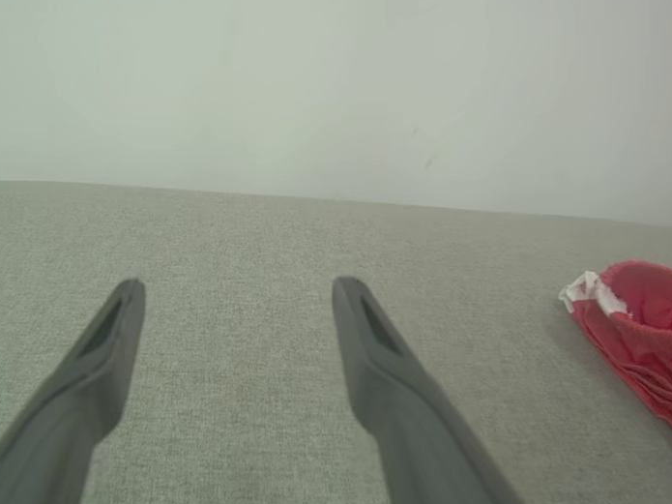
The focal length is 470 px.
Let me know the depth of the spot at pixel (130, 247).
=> ~322 mm.
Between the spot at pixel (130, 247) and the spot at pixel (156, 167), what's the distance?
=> ~296 mm.
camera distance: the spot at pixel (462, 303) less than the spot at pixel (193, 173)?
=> Yes.
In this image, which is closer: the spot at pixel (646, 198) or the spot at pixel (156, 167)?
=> The spot at pixel (156, 167).
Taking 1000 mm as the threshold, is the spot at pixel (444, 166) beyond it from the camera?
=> No.
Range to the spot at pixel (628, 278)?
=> ~286 mm.
